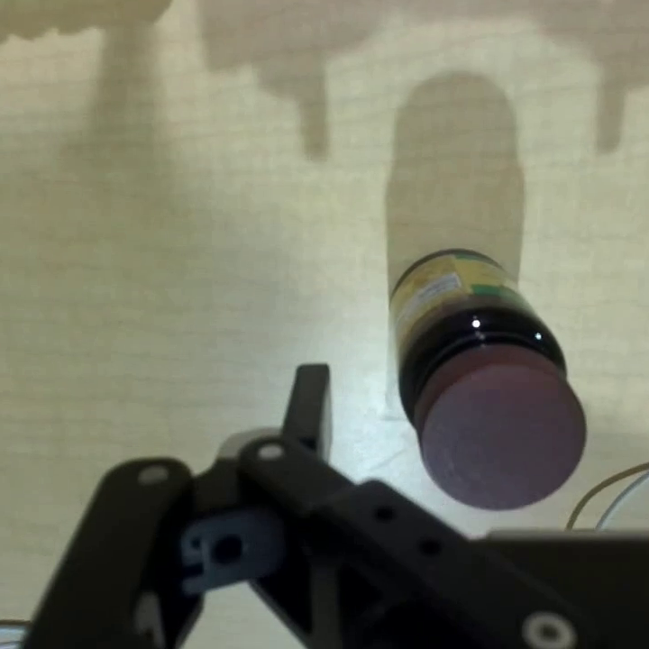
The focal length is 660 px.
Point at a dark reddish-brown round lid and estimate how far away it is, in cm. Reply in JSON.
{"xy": [498, 415], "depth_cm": 15.6}
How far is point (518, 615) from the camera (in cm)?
7.2
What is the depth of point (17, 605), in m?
0.28
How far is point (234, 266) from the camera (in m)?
0.24
